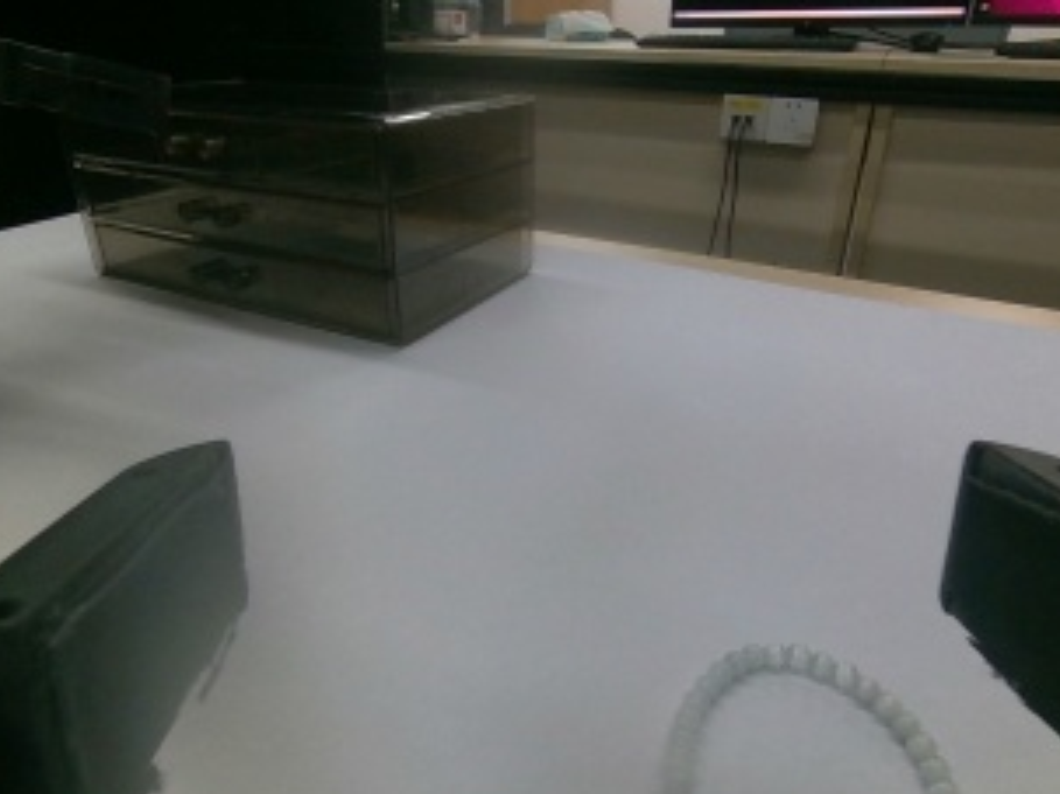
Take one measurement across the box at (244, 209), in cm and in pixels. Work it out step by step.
Physical size ≈ 25.8 cm
Endpoints: (82, 202), (529, 222)
Size in the image = √((529 - 82)² + (222 - 202)²) = 447 px
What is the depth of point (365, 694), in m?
0.183
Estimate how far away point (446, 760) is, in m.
0.166
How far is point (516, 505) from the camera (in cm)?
25.1
